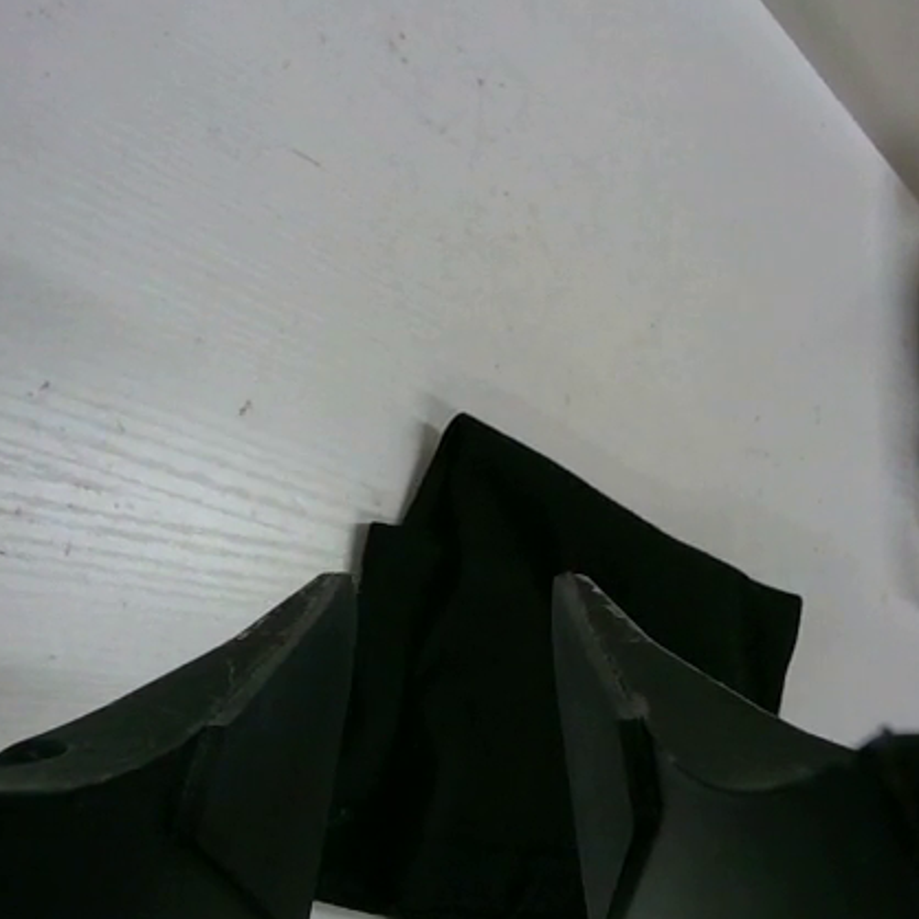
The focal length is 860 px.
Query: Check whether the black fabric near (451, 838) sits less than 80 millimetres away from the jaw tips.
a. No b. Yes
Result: a
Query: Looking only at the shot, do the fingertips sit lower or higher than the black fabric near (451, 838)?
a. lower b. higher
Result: b
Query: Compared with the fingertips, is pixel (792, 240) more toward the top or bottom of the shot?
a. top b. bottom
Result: a
